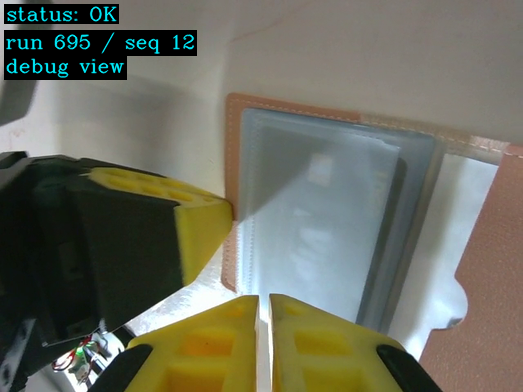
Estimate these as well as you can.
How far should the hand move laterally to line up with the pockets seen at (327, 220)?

0.9 inches to the right, approximately.

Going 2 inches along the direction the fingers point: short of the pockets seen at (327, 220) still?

no

